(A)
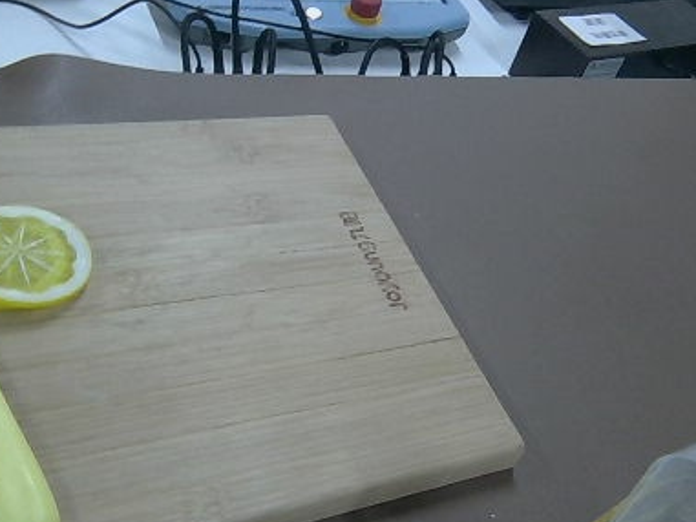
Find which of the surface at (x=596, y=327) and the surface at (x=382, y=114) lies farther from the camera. the surface at (x=382, y=114)
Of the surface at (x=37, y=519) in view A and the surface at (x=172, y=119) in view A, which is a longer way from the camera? the surface at (x=172, y=119) in view A
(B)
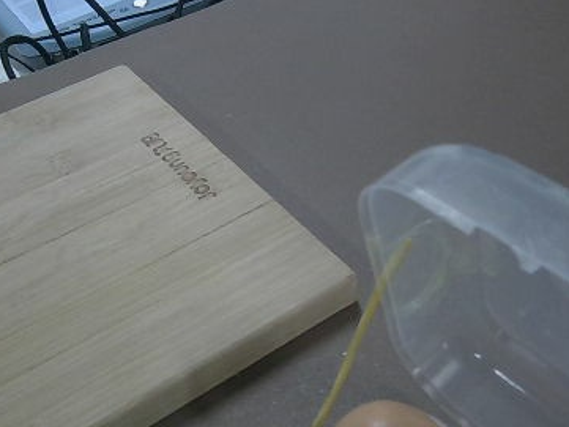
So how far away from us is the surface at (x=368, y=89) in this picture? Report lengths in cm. around 43.8 cm
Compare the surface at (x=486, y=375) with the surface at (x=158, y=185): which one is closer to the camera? the surface at (x=486, y=375)
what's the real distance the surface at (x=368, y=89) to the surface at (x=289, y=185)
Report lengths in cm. around 9.7 cm
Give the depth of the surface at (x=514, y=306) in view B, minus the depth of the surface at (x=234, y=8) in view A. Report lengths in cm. -42.0 cm
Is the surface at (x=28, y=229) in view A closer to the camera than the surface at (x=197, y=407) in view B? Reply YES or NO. NO
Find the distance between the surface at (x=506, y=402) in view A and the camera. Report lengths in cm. around 40.2 cm
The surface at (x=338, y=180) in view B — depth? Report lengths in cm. around 37.7 cm
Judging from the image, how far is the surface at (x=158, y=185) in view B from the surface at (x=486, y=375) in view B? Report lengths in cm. around 19.9 cm
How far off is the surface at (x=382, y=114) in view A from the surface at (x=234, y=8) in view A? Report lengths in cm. around 15.8 cm
